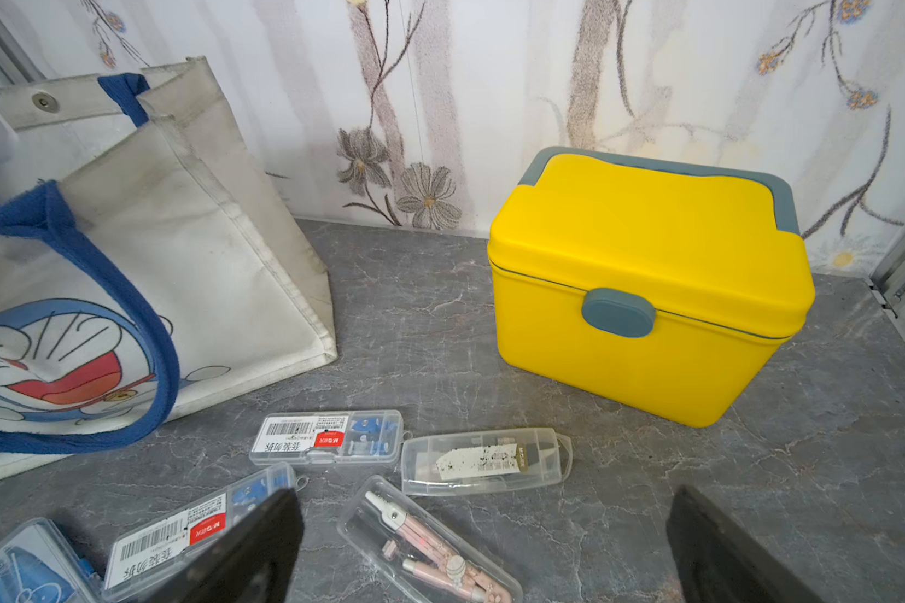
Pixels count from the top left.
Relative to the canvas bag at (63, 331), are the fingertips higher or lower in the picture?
Lower.
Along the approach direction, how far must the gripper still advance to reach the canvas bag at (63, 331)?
About 13.6 cm.
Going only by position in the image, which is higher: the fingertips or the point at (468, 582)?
The fingertips.
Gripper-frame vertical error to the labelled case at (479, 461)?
Down: 15.1 cm.
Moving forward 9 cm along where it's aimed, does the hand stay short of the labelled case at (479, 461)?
Yes.
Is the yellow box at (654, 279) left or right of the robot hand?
Right.
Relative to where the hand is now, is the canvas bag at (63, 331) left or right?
Left.
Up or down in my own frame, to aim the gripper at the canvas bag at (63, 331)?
Down.
